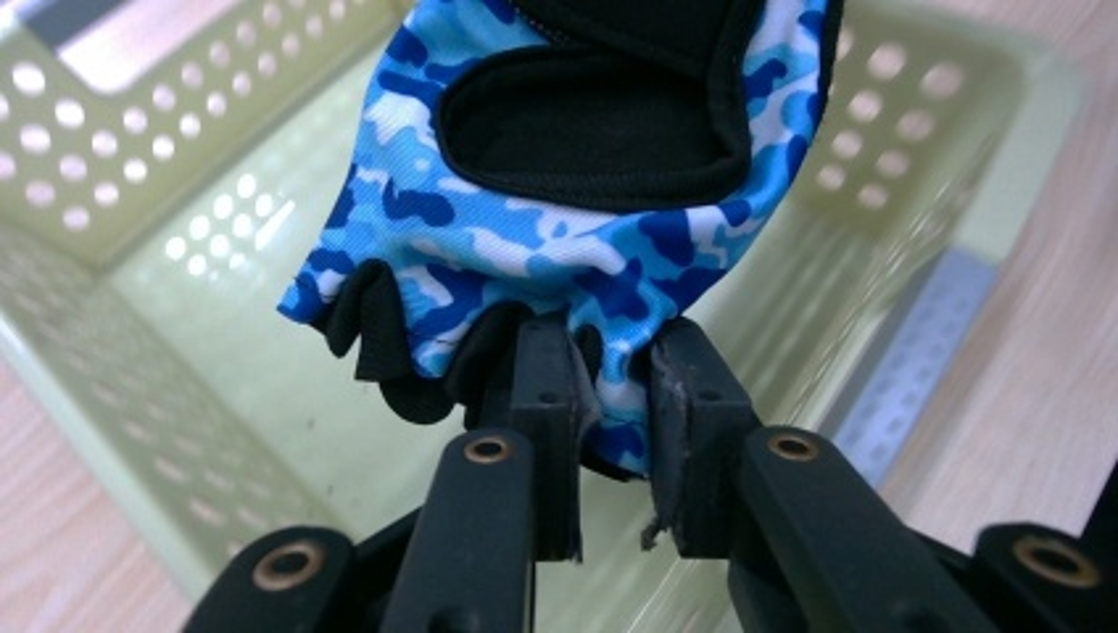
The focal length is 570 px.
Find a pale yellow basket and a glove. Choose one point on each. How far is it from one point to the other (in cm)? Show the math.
Pale yellow basket: pixel (104, 328), depth ≈ 18.9 cm
Glove: pixel (589, 127), depth ≈ 9.3 cm
Gap in the image plane ≈ 16.1 cm
Depth gap = 18.9 - 9.3 = 9.6 cm
Straight-line distance = √(gap in the image plane² + depth gap²) = √(16.1² + 9.6²) = 18.7 cm
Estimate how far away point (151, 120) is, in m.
0.23
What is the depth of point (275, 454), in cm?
20.0
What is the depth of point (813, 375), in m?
0.19
